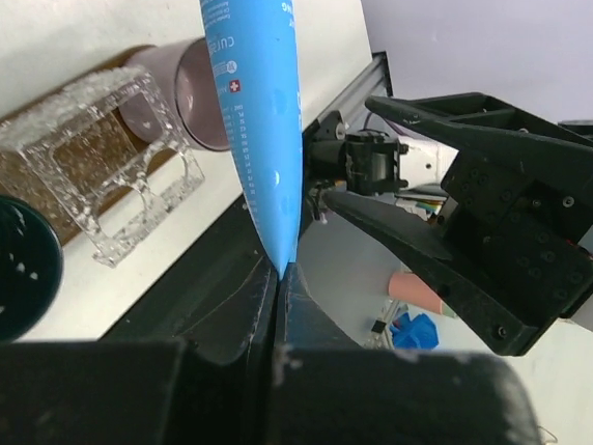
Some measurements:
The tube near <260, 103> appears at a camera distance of 4.8 inches.
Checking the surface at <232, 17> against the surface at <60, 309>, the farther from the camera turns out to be the surface at <60, 309>.
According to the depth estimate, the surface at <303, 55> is 23.1 inches from the camera.
